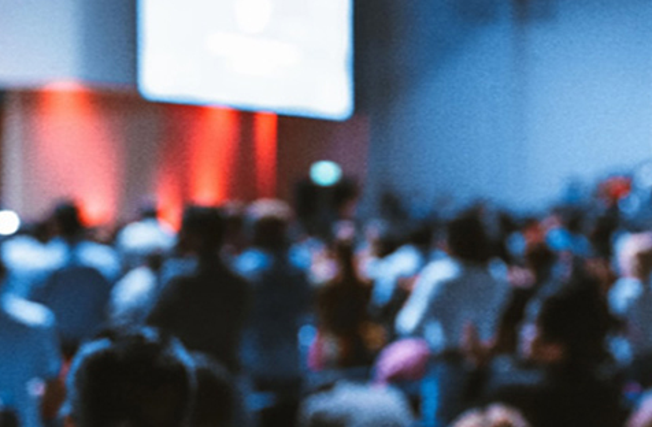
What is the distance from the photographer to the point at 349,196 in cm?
1538

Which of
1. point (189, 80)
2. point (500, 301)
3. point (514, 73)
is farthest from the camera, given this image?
point (514, 73)

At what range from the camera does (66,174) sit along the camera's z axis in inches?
454

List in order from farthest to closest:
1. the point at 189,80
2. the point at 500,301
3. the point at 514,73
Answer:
the point at 514,73 > the point at 189,80 > the point at 500,301

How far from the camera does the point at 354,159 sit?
17.3 meters

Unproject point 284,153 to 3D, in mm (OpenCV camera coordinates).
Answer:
(-599, -854, 15863)

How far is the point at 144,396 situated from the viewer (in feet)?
5.18

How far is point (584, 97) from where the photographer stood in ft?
59.5

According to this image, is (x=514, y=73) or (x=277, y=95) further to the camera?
(x=514, y=73)

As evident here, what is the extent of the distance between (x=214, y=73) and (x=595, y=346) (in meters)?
8.88

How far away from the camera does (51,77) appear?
1090cm

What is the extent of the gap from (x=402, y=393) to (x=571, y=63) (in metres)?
14.4

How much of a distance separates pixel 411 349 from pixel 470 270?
44 centimetres

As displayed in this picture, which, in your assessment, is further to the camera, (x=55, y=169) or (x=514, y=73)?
(x=514, y=73)

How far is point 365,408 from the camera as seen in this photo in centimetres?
398

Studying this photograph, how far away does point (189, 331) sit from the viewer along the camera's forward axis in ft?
13.6

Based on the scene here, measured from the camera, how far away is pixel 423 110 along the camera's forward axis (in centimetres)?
1806

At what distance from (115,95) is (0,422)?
32.6 ft

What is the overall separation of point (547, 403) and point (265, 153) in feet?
39.2

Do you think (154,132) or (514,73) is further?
(514,73)

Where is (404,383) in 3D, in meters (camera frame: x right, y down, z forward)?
(0.34, 0.74, 4.80)

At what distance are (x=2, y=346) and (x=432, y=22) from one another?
15185 millimetres

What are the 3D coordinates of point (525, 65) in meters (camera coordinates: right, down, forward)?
(3.25, -2.42, 18.12)
